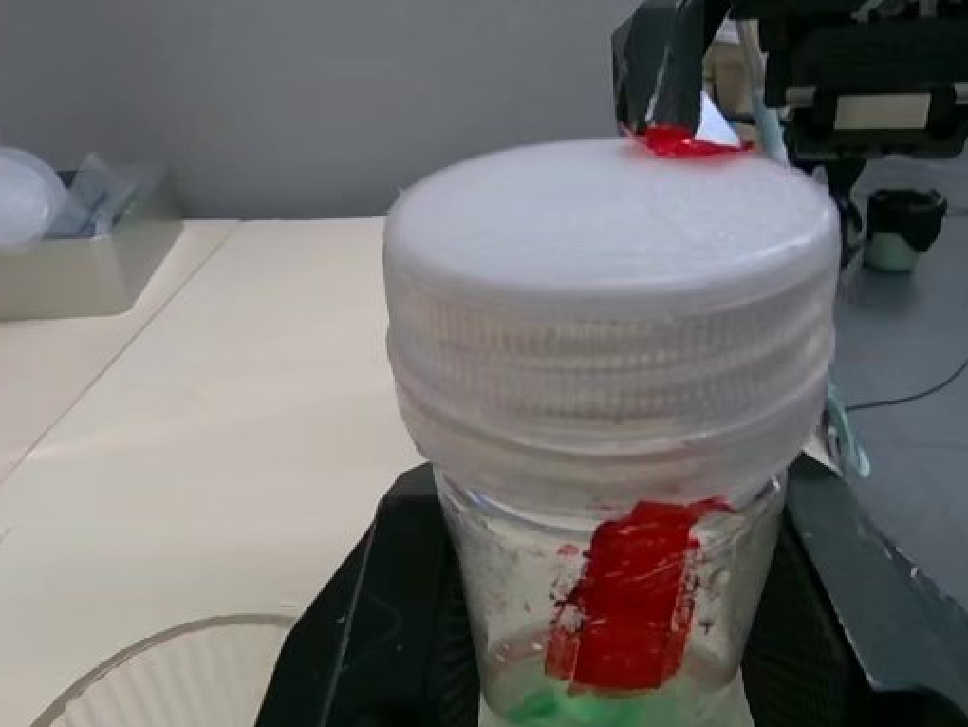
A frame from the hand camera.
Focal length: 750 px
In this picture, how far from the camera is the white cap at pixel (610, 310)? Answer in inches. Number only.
2.0
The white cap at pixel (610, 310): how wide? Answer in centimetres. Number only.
3.4
